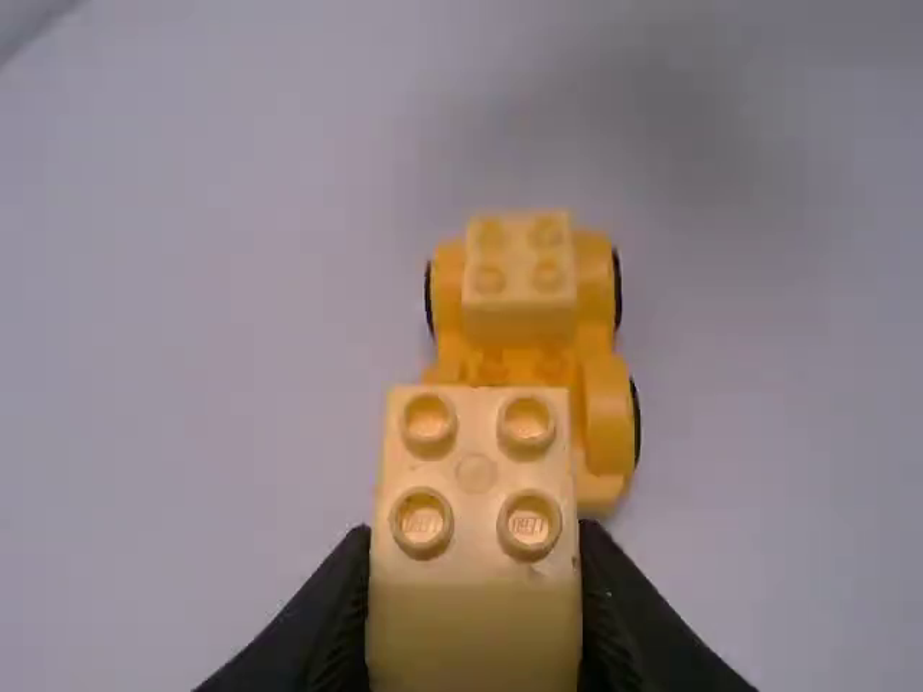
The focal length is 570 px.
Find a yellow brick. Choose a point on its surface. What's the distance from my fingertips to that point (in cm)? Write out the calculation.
Where the fingertips would meet: pixel (476, 555), depth ~ 9.5 cm
Yellow brick: pixel (476, 558), depth ~ 8.4 cm
Forward = object depth - fingertip depth = 8.4 - 9.5 = -1.1 cm
Right of the fingertips ~ 0.0 cm
Down from the fingertips ~ -0.4 cm
Total distance = sqrt(forward**2 + right**2 + down**2) = sqrt((-1.1)**2 + 0.0**2 + (-0.4)**2) = 1.2 cm
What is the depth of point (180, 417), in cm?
19.1
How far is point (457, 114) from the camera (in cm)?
27.2
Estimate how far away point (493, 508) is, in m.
0.09
